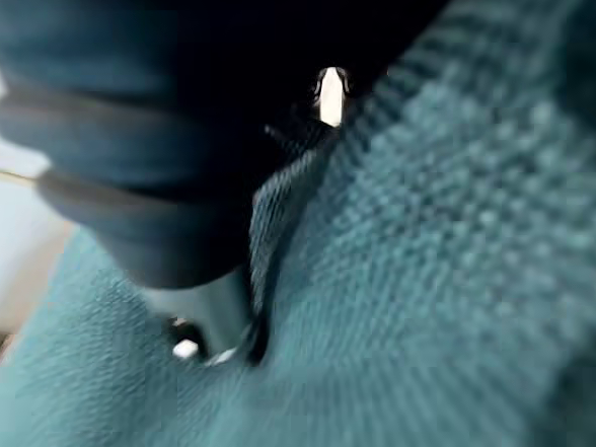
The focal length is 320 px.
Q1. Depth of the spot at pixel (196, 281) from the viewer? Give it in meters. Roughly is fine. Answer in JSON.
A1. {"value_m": 0.08}

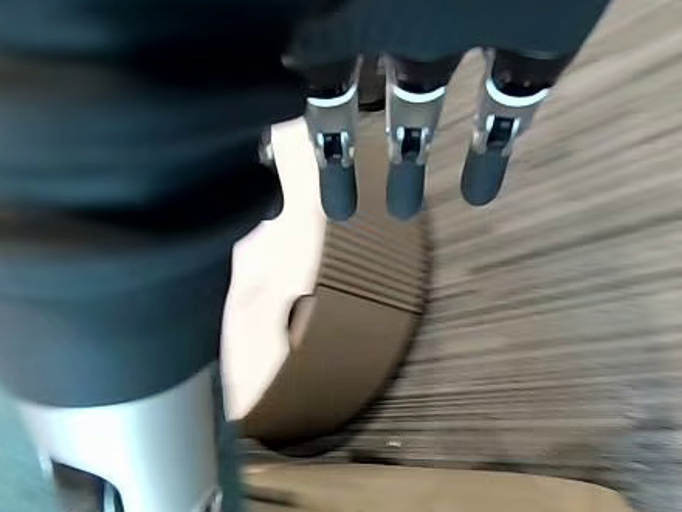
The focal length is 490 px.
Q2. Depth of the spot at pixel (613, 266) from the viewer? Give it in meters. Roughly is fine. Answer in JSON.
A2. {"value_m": 0.61}

